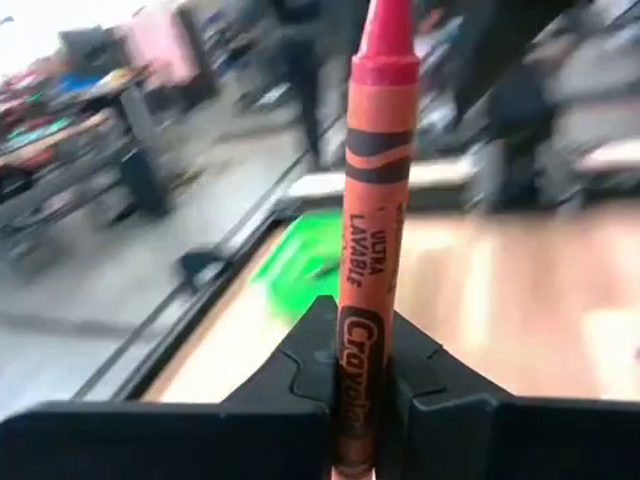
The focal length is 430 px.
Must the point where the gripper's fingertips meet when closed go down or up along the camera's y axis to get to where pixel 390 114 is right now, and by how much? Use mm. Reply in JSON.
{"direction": "up", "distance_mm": 37}

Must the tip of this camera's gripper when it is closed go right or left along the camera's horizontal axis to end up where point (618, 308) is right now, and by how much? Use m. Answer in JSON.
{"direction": "right", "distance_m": 0.258}

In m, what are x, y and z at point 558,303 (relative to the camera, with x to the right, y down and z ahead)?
(0.225, 0.060, 0.413)

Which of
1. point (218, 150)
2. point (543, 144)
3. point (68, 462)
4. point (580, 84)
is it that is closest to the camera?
point (68, 462)

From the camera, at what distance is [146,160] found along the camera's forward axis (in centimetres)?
327.7

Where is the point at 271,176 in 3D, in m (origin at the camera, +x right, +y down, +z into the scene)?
(-0.416, -0.537, 3.660)

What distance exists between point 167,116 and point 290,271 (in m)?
4.716

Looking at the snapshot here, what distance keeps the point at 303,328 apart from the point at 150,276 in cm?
276.2

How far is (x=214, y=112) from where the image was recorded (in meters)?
5.313

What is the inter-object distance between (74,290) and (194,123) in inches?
116.50

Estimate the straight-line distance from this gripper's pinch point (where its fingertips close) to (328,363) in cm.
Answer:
4.1

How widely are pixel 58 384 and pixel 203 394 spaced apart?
192.7 cm

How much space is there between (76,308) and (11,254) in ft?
3.367

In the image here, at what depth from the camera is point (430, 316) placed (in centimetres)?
43.9

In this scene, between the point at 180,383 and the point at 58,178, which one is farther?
the point at 58,178

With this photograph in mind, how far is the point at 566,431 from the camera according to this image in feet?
0.116

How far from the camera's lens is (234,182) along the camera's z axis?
3782 millimetres

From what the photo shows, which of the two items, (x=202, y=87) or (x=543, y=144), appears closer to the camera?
(x=543, y=144)

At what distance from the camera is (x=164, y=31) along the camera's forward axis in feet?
14.669

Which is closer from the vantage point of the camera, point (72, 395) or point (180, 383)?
point (180, 383)

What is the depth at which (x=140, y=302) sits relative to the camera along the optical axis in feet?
7.847

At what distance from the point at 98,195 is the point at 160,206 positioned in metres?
0.810

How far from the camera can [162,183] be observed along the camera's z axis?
11.120 ft

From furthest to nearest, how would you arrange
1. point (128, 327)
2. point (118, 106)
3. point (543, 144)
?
point (118, 106)
point (128, 327)
point (543, 144)

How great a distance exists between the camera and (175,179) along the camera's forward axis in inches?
164.23

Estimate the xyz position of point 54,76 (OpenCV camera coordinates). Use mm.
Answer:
(-2213, -1359, 3496)

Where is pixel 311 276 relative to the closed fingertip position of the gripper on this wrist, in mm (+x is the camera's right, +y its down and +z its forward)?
(-18, 27, 441)
